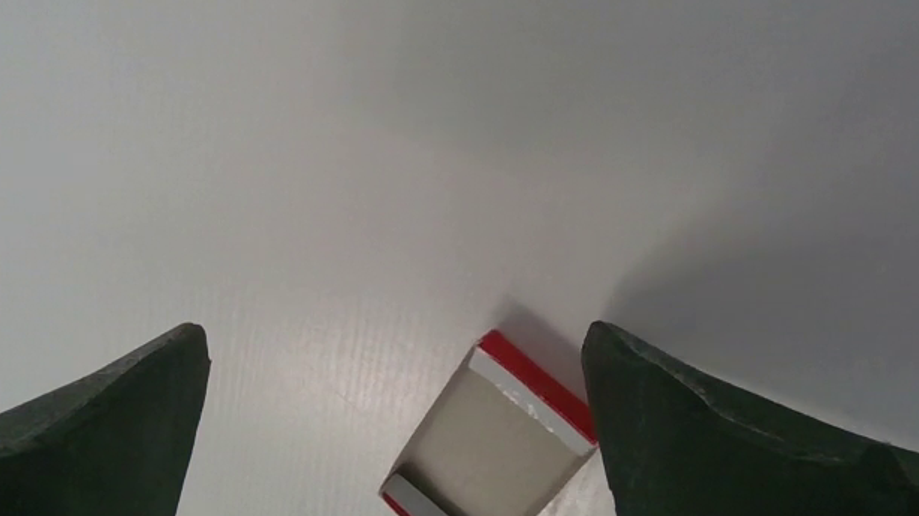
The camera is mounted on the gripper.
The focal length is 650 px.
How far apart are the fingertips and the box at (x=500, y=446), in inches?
Roughly 2.0 in
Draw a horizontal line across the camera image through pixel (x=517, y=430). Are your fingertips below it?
No
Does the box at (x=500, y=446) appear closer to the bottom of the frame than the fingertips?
Yes
